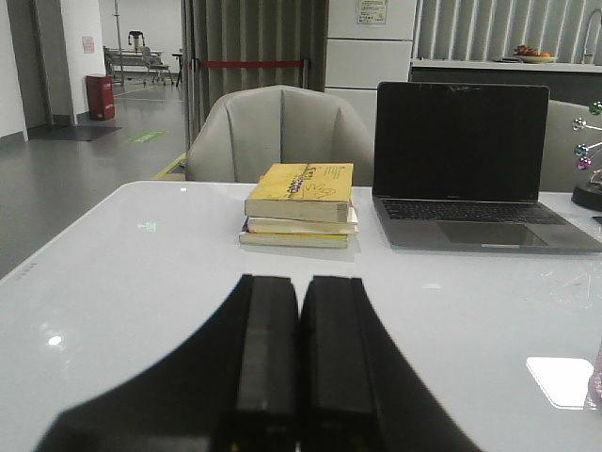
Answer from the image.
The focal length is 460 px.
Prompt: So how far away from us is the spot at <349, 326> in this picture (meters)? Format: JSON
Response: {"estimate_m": 0.093}

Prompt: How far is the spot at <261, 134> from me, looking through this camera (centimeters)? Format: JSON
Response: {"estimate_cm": 119.4}

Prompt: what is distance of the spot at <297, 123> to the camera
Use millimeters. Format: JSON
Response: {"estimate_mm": 1208}

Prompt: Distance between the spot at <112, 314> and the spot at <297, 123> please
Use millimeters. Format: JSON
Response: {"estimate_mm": 817}

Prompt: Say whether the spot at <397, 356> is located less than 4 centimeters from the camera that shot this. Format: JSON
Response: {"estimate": false}

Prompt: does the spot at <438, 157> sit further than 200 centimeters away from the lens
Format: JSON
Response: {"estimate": false}

